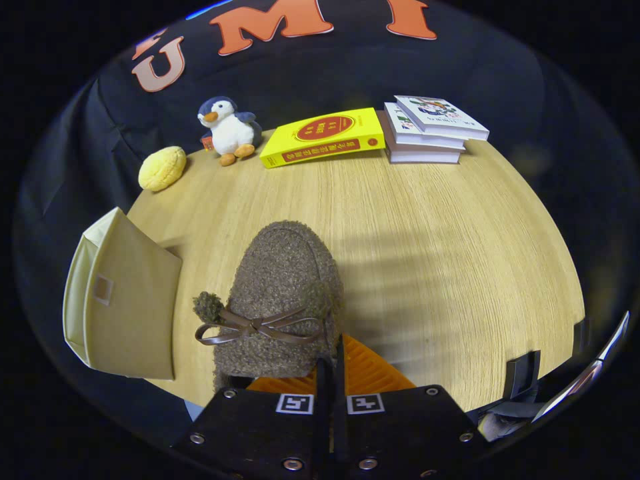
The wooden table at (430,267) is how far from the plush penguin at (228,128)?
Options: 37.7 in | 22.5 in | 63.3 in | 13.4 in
22.5 in
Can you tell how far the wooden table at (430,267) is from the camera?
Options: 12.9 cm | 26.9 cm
26.9 cm
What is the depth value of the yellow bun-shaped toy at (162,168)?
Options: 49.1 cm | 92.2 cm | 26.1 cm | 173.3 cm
49.1 cm
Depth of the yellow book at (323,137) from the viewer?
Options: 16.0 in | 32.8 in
16.0 in
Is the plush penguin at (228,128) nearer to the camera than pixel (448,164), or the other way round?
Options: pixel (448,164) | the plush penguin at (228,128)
pixel (448,164)
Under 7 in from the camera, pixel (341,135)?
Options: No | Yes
No
